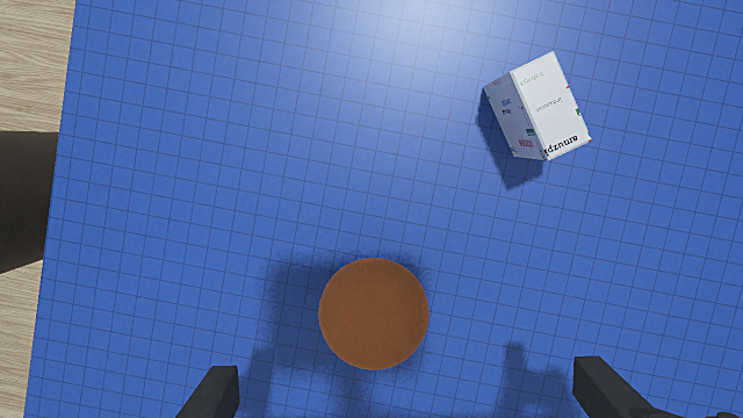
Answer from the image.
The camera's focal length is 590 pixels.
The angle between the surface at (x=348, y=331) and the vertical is 66 deg.
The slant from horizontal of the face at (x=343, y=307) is 38 deg.
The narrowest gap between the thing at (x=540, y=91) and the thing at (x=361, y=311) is 61 mm.
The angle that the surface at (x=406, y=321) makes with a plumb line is 54 deg.
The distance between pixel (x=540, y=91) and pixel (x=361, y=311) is 96 mm.
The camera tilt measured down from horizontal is 83 deg.
